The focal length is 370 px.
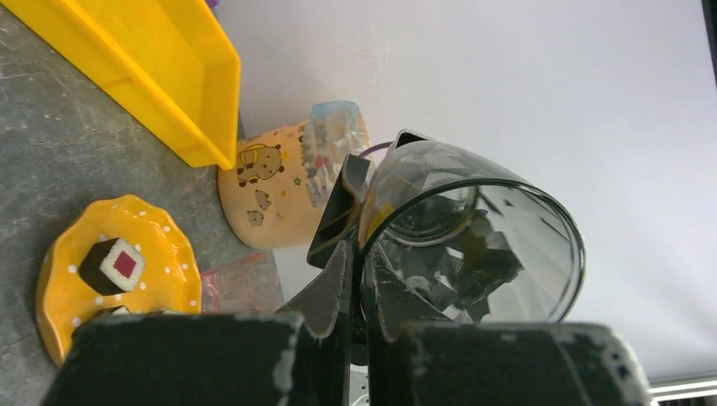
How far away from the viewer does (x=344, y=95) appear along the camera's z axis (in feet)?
2.57

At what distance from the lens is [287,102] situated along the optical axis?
2.614 feet

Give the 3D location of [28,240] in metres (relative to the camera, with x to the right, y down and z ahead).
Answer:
(-0.271, 0.030, 0.291)

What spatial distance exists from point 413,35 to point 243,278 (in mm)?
588

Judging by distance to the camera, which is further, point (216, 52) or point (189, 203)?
point (216, 52)

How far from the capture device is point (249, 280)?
64.5 centimetres

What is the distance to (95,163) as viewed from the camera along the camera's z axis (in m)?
0.37

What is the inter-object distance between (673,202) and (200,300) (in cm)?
88.7

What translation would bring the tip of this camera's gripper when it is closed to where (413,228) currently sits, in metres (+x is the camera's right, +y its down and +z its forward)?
(0.026, -0.007, 0.026)

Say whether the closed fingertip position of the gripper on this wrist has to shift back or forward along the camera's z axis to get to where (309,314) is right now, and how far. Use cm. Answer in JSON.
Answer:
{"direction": "back", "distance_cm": 7.1}

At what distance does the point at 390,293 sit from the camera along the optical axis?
0.09m

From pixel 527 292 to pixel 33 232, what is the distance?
14.52 inches

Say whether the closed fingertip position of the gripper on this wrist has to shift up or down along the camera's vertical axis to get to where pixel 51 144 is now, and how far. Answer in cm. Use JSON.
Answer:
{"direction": "up", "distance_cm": 7.3}

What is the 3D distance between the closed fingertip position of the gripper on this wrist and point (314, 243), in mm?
126

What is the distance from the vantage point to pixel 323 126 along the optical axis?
54.4 cm

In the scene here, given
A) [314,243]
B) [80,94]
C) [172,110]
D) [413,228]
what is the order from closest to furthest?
[413,228] < [314,243] < [80,94] < [172,110]

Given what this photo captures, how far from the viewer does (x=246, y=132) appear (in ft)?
2.65

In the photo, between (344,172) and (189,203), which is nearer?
(344,172)

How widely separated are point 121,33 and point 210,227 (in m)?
0.28

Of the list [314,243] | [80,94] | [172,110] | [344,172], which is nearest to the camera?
[314,243]

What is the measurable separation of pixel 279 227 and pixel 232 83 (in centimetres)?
25.6

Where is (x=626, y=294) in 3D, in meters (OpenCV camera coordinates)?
(0.554, 0.193, 0.760)

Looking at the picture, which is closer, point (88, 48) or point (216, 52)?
point (88, 48)

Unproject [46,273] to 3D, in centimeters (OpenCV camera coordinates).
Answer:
(-24.9, 5.5, 28.3)

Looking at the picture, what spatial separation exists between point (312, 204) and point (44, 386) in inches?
14.18

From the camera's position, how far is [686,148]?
28.34 inches

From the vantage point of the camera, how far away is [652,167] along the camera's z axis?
28.74 inches
